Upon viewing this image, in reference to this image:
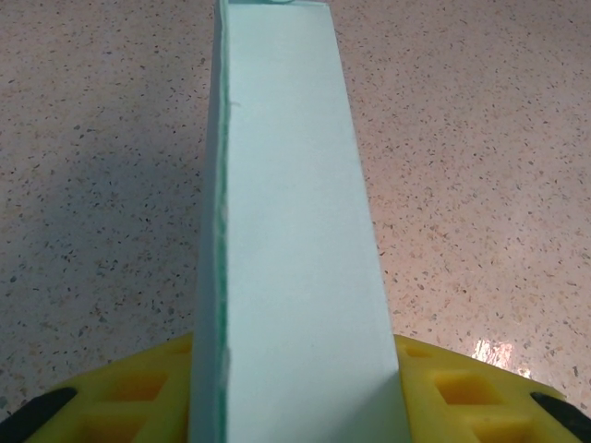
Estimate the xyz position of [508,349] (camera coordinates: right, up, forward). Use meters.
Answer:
(0.123, -0.074, 0.206)

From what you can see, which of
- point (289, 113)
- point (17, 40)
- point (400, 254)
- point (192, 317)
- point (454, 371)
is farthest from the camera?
point (17, 40)

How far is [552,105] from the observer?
30.5 centimetres

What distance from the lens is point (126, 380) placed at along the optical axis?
7.1 centimetres

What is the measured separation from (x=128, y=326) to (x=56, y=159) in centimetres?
12.7

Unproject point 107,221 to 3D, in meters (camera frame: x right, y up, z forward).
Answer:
(-0.115, 0.000, 0.219)

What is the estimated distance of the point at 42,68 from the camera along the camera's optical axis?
0.889 feet

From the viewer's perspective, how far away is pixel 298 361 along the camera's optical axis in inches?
2.57

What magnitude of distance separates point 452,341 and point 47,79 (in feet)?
1.089

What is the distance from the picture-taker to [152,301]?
200mm

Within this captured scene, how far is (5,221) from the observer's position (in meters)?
0.213

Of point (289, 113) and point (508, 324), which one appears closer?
point (289, 113)

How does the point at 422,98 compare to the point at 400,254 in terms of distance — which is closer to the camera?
the point at 400,254

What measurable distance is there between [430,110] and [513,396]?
0.874ft

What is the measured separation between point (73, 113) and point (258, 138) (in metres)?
0.230

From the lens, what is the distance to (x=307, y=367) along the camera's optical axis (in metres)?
0.065

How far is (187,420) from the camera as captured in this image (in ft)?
0.221

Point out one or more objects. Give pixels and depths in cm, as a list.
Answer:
- box [287, 212]: 8.1 cm
